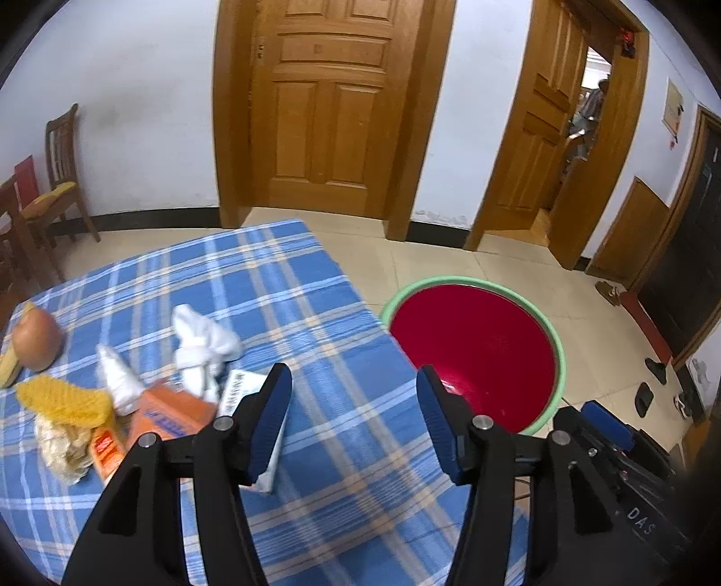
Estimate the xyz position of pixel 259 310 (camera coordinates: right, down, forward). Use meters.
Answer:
(-0.101, 0.012, 0.273)

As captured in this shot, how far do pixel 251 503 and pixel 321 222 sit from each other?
1.450 m

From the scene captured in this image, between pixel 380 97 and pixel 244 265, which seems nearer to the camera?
pixel 244 265

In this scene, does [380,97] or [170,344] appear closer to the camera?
[170,344]

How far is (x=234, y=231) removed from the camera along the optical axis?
0.369 meters

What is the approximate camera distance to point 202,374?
17.8 cm

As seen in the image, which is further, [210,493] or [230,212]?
[230,212]

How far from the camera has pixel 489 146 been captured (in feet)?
3.481

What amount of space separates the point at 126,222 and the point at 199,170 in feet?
2.252

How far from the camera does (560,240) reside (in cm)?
163.6

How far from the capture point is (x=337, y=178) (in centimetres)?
142.2

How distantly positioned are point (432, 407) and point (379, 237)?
4.581 feet

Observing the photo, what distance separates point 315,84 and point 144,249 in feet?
4.064

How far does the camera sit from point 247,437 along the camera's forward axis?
0.070 metres

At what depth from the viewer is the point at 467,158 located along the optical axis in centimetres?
111.6

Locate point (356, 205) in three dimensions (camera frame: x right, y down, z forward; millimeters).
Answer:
(-5, -530, 1527)

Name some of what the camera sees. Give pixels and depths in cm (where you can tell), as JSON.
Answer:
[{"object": "onion", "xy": [36, 338]}, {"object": "white-and-teal box", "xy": [236, 389], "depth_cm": 18.6}, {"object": "blue plaid cloth", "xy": [271, 293], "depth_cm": 29.3}, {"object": "orange box", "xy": [174, 413], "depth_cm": 12.6}]

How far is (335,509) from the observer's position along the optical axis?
0.151 meters
